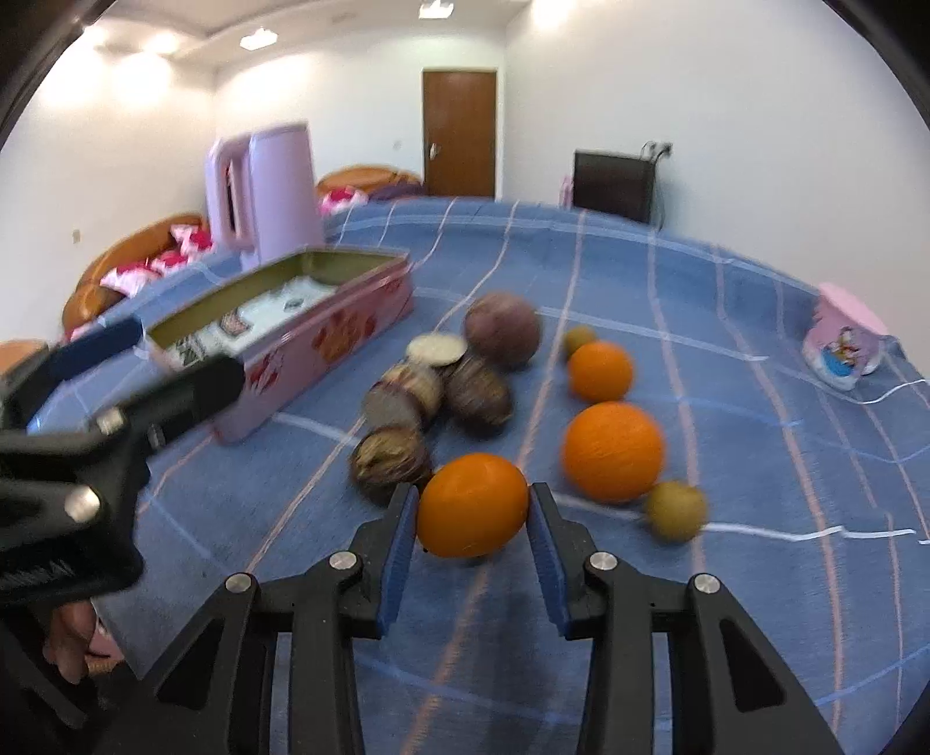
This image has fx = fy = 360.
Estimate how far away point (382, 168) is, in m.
3.252
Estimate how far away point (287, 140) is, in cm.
33.2
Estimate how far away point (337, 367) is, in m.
0.228
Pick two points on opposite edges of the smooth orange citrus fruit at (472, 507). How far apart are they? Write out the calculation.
True size ≈ 3.4 cm
Opposite edges: (472, 453), (472, 556)
Size in the image = 556 - 453 = 103 px
